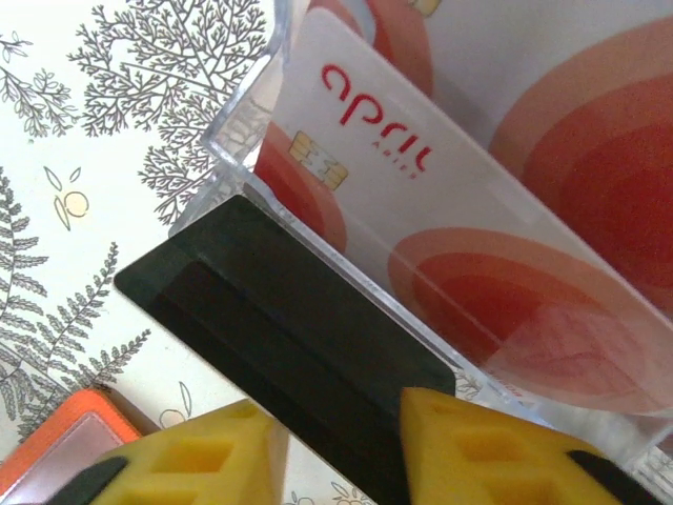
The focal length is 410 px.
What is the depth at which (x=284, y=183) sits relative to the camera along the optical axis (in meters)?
0.086

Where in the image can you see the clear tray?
[248, 121]

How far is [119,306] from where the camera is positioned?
0.126 metres

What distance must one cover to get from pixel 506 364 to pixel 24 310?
13.8cm

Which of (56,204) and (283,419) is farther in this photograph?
(56,204)

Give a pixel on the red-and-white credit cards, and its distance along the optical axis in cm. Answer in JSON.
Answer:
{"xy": [421, 178], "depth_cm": 6.0}

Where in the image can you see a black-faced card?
[284, 305]

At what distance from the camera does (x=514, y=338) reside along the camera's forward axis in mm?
79

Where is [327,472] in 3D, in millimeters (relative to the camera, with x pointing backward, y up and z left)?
(-135, -73, 4)

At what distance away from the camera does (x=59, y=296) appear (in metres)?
0.125

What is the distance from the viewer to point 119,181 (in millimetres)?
120

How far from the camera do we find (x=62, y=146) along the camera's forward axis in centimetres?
11.8

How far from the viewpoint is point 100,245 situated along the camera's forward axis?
12.3cm

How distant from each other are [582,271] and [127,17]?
12.9 cm

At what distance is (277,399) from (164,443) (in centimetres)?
2.2

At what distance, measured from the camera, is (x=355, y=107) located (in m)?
0.057

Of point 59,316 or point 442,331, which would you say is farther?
point 59,316

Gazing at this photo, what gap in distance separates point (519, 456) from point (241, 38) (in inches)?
4.72

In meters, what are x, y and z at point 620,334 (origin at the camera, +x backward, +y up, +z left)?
(-0.061, -0.012, -0.042)

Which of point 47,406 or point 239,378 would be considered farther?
point 47,406
